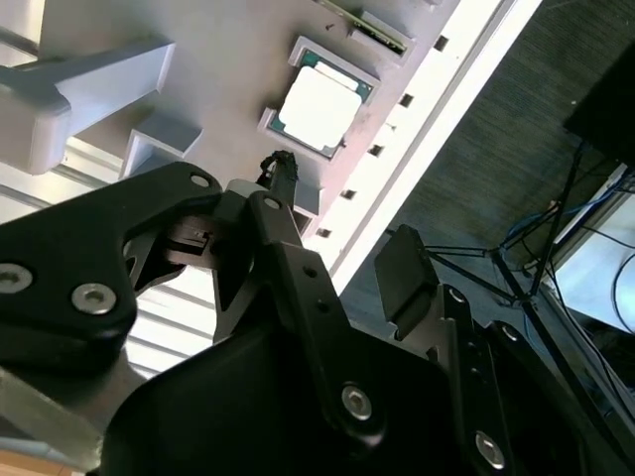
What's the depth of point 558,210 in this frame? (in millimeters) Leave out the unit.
1064
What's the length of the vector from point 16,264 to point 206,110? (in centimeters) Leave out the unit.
22.1
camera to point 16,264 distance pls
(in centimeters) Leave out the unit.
6.4
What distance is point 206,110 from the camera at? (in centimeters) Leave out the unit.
26.5
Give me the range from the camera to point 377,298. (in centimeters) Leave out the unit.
147.8
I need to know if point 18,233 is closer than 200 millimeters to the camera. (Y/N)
Y
